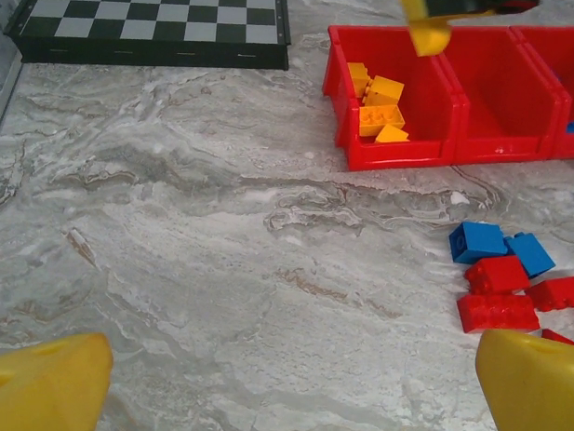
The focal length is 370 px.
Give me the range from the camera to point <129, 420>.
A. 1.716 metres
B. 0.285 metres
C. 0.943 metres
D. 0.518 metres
B
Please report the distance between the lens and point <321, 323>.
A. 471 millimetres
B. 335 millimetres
B
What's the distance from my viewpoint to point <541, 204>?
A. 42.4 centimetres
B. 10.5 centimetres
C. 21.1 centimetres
A
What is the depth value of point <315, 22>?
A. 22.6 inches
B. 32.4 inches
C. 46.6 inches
A
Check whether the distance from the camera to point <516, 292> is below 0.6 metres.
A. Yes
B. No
A
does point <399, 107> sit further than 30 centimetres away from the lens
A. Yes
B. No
A
